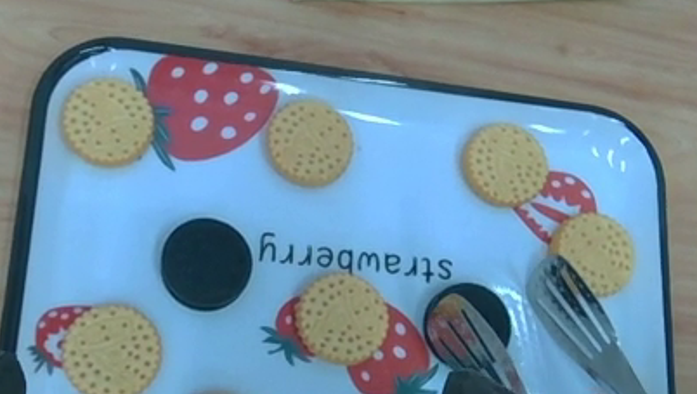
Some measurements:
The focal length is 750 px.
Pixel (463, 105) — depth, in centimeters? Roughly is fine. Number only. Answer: 45
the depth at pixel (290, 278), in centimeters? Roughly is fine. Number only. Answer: 39
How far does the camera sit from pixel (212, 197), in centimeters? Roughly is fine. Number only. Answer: 40
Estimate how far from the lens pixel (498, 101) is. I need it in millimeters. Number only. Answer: 458
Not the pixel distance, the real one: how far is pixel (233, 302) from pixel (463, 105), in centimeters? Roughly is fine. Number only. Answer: 18
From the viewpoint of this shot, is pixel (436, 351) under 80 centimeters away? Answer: Yes
